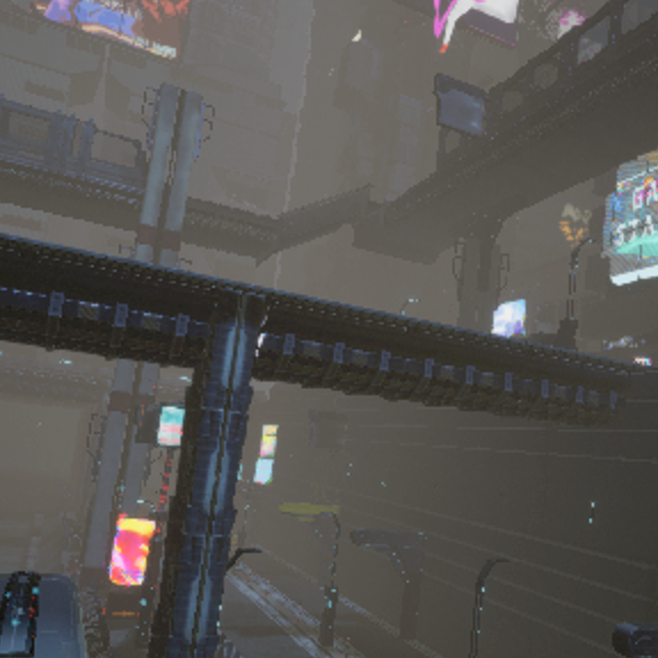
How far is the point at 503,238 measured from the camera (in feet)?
203

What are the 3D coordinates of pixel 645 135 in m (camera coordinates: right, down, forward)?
(13.76, -8.30, 30.26)

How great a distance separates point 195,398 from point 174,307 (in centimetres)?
340

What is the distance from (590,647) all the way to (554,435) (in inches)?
294

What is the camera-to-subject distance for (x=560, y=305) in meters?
52.4

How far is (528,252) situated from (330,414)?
2337 centimetres

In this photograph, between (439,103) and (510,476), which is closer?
(510,476)

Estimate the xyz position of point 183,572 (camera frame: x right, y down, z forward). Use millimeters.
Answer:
(-3272, 5802, 17744)

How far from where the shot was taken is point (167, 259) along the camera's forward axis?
41875mm

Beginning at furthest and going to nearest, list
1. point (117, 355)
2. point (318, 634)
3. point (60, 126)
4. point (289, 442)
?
point (289, 442) → point (60, 126) → point (318, 634) → point (117, 355)

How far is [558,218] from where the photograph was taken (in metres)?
54.6

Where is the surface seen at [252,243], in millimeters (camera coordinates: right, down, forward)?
(-4194, -5027, 46000)

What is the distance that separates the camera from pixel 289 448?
58429 millimetres

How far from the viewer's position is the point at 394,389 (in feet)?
67.8

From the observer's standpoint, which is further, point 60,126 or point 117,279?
point 60,126

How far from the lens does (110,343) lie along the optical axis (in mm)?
18115

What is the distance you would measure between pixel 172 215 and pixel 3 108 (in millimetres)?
9524

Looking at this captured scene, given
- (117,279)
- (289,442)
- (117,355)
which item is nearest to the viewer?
(117,279)

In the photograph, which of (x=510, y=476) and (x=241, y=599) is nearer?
(x=510, y=476)

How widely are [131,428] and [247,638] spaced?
1351 cm

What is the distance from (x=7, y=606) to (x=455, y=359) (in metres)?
12.4

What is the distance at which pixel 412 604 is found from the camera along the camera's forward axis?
33.4 m

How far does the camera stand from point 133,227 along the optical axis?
4653cm
